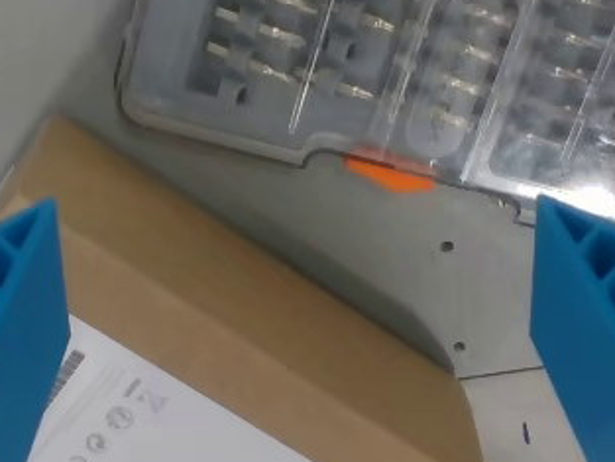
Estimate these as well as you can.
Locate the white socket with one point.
Not in the image.

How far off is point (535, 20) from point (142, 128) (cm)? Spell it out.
Eleven centimetres.

